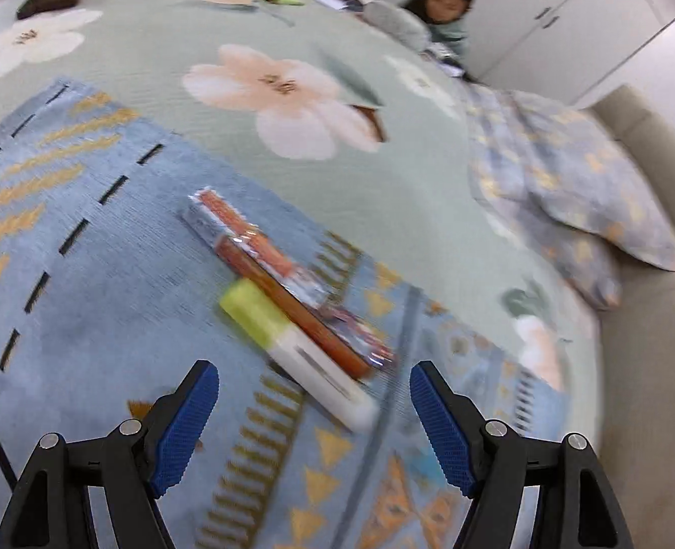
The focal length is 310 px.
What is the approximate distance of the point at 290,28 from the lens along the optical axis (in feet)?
1.21

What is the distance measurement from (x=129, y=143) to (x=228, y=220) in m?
0.10

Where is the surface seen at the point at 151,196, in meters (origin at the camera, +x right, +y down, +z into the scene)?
(-0.116, -0.050, 0.165)

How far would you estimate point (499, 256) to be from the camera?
1.229 feet

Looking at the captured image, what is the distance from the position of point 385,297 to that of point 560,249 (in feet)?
1.54

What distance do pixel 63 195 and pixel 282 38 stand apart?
0.36 meters

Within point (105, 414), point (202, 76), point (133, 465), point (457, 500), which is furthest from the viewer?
point (202, 76)

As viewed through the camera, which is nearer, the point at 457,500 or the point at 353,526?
the point at 353,526

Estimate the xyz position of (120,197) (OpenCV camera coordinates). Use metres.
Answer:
(-0.133, -0.049, 0.153)

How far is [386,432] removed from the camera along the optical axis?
0.619 ft

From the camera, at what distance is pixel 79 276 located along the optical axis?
12.5 centimetres

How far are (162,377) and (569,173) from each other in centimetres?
64.8

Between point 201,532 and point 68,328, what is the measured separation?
0.421ft

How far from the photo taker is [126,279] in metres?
0.14

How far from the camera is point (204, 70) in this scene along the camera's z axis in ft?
0.77

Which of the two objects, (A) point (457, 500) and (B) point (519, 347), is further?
(B) point (519, 347)

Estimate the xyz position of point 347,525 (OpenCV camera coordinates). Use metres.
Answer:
(0.010, 0.157, 0.148)

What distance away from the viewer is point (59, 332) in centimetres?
11.0

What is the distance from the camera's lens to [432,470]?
196mm

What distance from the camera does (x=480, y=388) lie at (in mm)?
255

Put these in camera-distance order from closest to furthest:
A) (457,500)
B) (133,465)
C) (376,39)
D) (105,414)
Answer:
1. (133,465)
2. (105,414)
3. (457,500)
4. (376,39)

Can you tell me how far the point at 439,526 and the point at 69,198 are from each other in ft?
1.16

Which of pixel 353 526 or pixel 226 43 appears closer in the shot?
pixel 353 526
